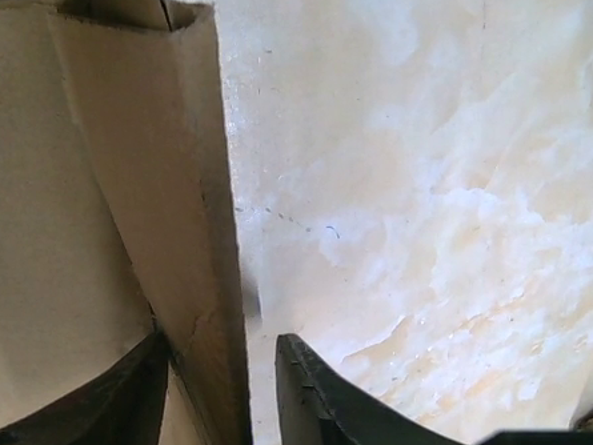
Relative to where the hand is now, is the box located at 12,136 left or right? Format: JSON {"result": "left"}
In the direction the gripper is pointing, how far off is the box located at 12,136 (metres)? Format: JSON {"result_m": 0.015}
